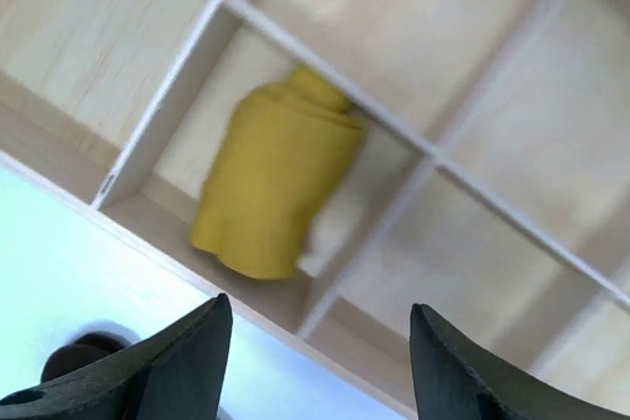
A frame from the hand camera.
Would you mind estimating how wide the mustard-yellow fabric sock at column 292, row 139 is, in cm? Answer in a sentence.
In reality, the mustard-yellow fabric sock at column 292, row 139 is 5.3 cm wide.
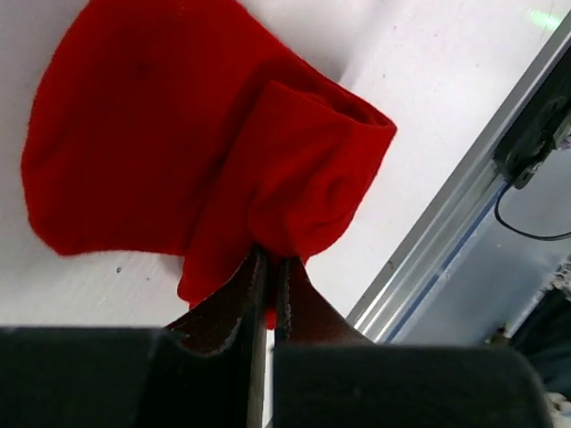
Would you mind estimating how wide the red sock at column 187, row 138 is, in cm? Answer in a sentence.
In reality, the red sock at column 187, row 138 is 8.5 cm wide.
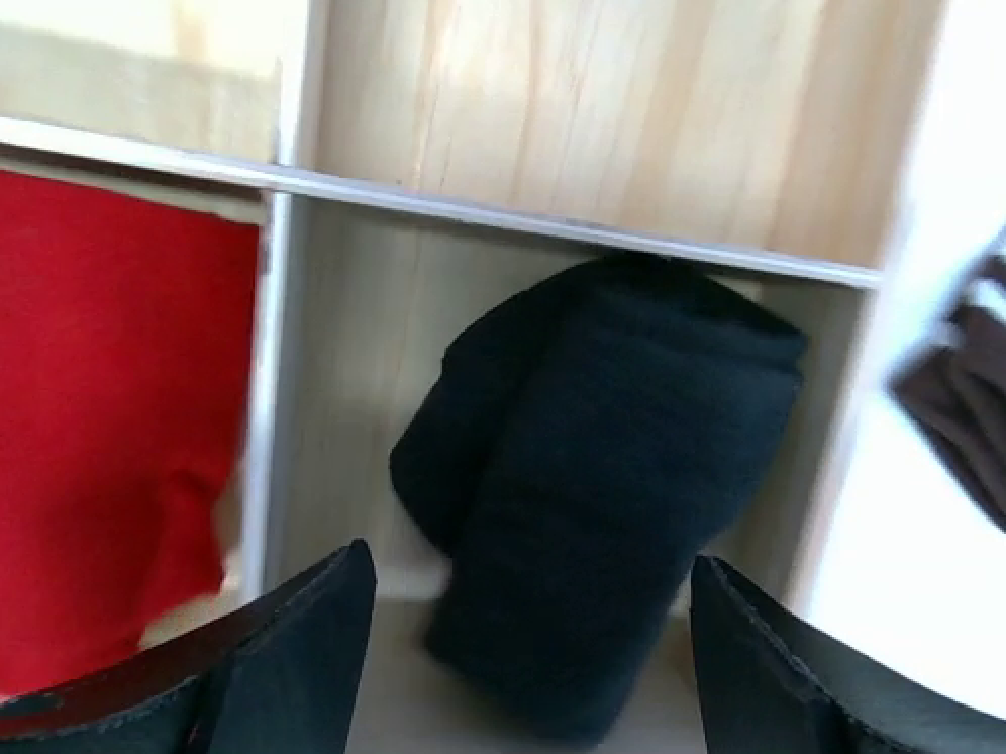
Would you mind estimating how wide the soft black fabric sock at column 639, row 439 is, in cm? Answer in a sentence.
In reality, the soft black fabric sock at column 639, row 439 is 4.7 cm wide.
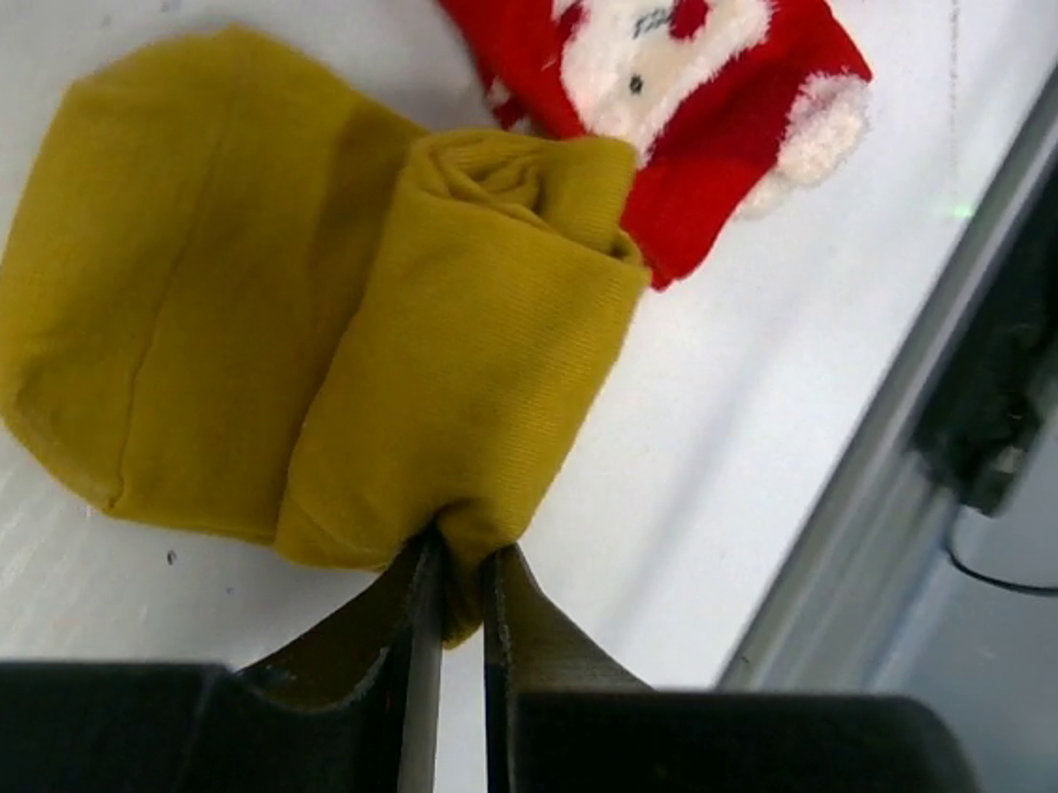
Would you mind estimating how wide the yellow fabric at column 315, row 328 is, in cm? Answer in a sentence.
In reality, the yellow fabric at column 315, row 328 is 9.2 cm wide.
